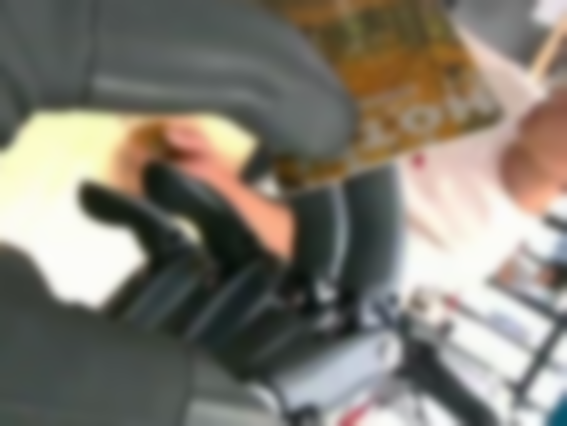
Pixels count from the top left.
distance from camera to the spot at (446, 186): 0.85 m
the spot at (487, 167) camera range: 0.83 m
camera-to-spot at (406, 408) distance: 1.73 m
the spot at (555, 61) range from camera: 2.61 m
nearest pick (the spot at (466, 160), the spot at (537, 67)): The spot at (466, 160)
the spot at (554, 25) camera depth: 2.39 m
